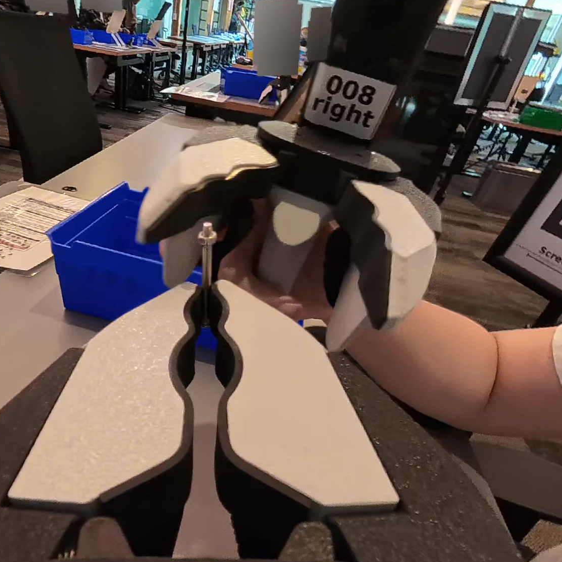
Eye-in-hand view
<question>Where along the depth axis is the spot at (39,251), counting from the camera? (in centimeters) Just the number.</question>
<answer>54.4</answer>
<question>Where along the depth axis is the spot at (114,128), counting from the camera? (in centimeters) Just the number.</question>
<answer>394.7</answer>
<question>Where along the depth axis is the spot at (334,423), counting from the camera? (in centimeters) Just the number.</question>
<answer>7.9</answer>
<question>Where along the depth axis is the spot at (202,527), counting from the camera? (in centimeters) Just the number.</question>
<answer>28.5</answer>
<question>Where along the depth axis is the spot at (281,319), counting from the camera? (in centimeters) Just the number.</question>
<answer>10.8</answer>
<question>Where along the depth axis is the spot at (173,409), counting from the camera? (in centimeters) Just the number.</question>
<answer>7.6</answer>
